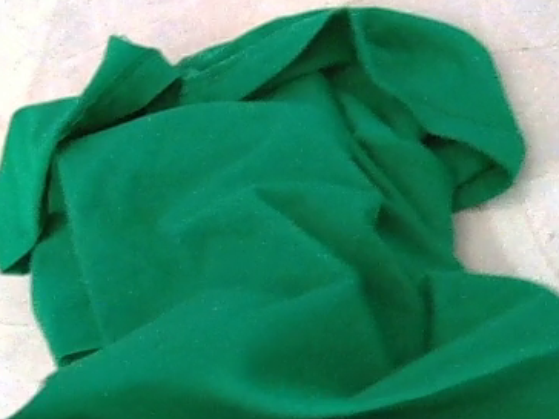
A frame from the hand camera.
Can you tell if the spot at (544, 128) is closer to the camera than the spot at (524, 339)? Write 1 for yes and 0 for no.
0

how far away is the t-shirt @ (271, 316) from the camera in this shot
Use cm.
18.0 centimeters.

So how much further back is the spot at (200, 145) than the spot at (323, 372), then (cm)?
10.4 centimeters.

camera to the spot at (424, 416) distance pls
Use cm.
16.8 centimeters.

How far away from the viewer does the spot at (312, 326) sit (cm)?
18.3 centimeters.

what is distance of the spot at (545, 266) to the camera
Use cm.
23.6 centimeters.

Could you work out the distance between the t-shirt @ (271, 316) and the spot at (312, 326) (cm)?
1.3 centimeters.

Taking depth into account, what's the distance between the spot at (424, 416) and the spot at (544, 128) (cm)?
14.0 centimeters.

